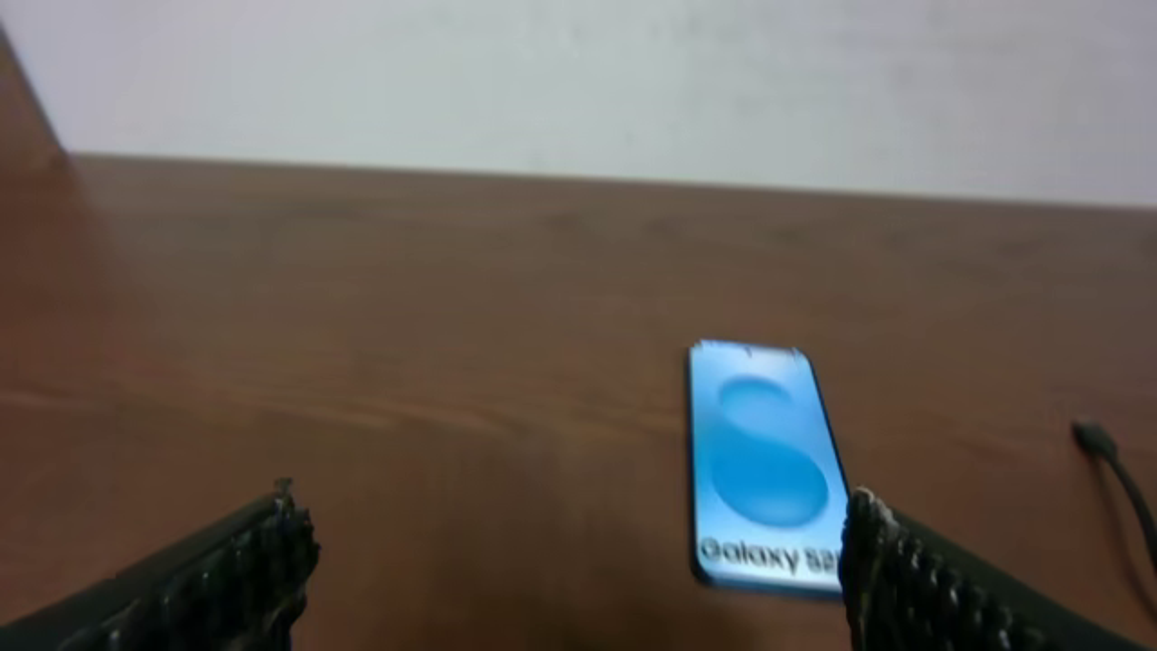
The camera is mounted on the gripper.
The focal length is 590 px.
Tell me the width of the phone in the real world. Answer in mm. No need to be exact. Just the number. 75
